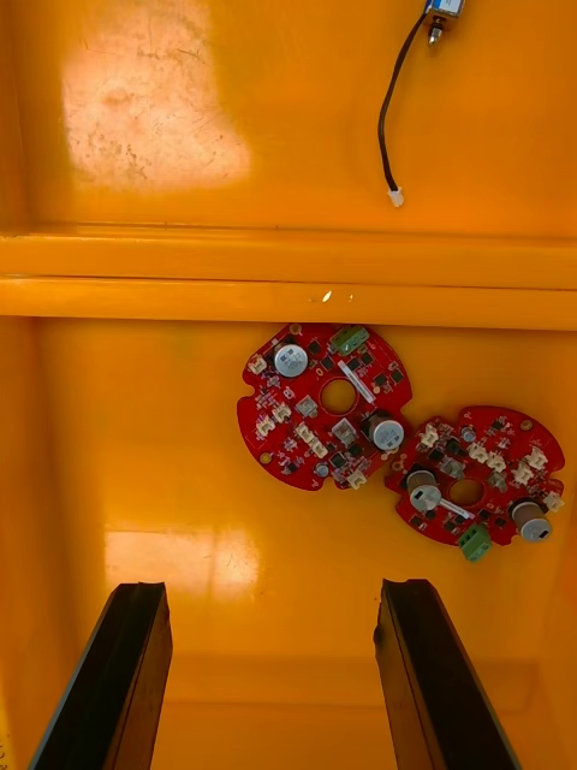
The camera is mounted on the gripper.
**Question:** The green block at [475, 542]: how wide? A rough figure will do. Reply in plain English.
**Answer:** roughly 18mm

